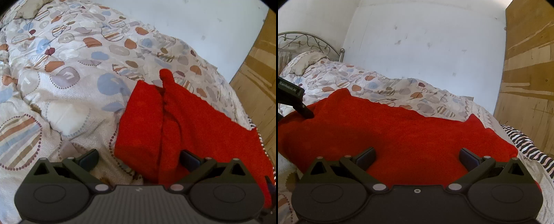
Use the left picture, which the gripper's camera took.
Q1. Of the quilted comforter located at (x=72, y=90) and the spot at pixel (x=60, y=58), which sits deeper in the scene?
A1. the spot at pixel (x=60, y=58)

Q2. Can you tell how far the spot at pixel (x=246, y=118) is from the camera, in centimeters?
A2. 49.8 centimeters

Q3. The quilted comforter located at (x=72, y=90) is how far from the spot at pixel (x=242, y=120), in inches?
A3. 24.5 inches

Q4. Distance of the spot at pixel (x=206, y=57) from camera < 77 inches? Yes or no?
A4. yes

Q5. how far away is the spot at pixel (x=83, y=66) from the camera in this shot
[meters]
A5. 0.217 meters

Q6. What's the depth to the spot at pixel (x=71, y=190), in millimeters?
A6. 51 millimeters

